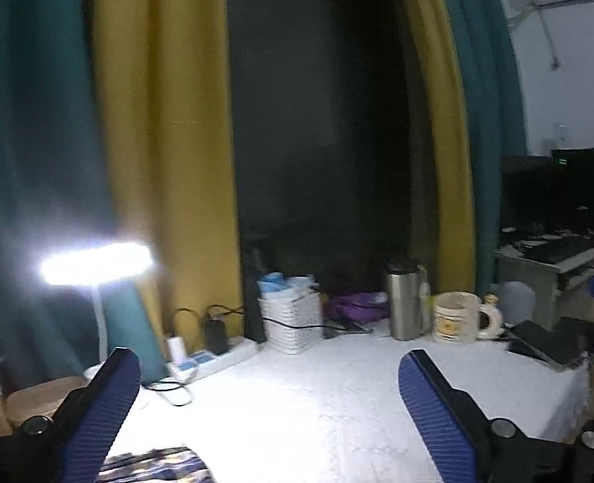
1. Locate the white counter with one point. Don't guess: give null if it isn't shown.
(x=330, y=423)
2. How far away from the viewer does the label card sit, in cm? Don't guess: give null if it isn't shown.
null
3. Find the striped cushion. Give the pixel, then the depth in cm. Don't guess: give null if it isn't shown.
null
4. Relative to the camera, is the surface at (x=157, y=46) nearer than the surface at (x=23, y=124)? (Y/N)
N.
